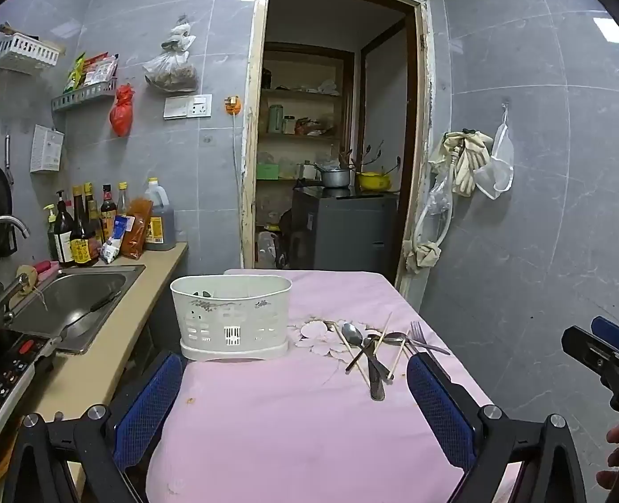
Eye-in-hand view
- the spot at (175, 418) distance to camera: 28 centimetres.
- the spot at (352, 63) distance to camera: 193 centimetres.
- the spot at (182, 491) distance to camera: 18 centimetres.
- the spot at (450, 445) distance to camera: 6 centimetres.
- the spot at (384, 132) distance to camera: 169 centimetres.
